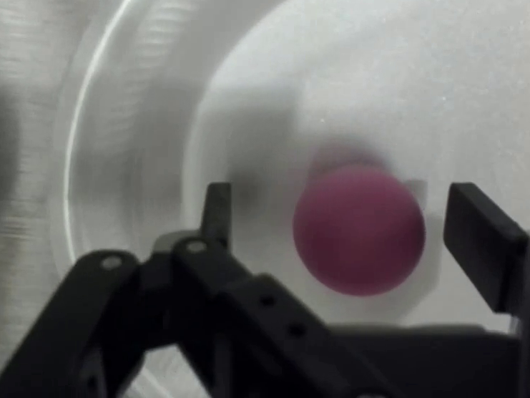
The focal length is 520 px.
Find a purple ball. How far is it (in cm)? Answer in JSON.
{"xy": [359, 220], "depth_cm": 15.9}
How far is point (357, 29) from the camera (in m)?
0.167
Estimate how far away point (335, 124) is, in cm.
17.6
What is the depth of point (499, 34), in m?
0.169
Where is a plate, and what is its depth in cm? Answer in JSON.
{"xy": [428, 30], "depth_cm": 16.8}
